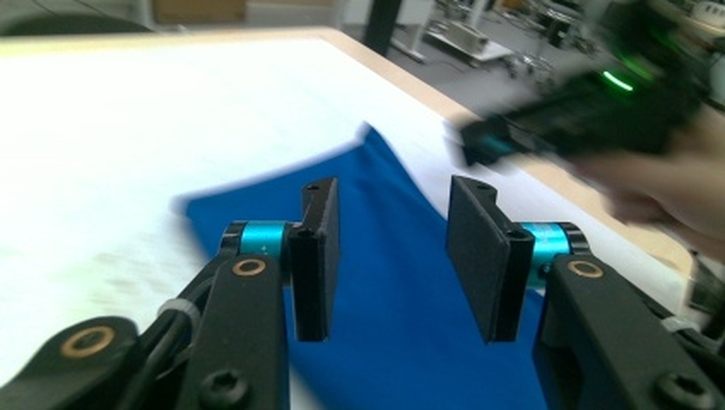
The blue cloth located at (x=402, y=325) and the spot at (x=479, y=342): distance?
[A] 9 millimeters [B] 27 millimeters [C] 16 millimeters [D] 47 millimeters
D
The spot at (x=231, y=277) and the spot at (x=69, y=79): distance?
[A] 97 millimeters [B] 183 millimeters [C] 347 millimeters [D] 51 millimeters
C
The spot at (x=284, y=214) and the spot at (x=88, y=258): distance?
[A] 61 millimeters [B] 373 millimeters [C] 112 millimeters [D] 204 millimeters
C
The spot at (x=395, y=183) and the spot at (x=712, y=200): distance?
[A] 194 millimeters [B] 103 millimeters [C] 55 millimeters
A
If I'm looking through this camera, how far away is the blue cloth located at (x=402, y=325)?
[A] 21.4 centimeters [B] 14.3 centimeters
A
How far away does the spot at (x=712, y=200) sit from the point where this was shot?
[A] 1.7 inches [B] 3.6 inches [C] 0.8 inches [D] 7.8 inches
D
